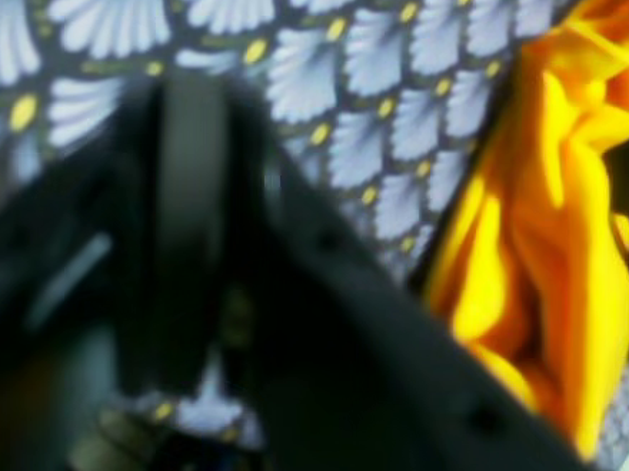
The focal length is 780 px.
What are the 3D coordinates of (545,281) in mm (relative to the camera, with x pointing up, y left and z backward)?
(-15, -75, -282)

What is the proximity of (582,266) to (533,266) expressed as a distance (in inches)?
0.60

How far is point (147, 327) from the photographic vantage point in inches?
3.99

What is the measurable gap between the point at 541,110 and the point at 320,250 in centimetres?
19.6

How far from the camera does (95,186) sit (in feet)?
0.303

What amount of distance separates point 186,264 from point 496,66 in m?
0.185

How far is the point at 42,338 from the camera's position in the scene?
79 mm

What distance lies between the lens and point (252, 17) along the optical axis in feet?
0.533

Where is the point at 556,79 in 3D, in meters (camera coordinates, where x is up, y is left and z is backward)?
(0.052, -0.076, -0.268)

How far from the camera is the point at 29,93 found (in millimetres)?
128

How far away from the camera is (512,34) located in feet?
0.843

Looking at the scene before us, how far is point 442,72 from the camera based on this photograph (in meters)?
0.232

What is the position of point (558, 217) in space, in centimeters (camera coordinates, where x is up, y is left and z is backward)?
(0.7, -7.7, -27.4)

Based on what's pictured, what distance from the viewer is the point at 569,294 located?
0.914 ft

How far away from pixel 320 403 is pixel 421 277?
0.198 metres

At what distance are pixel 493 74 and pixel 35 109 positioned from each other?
0.168 meters

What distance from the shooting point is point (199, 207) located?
0.318ft
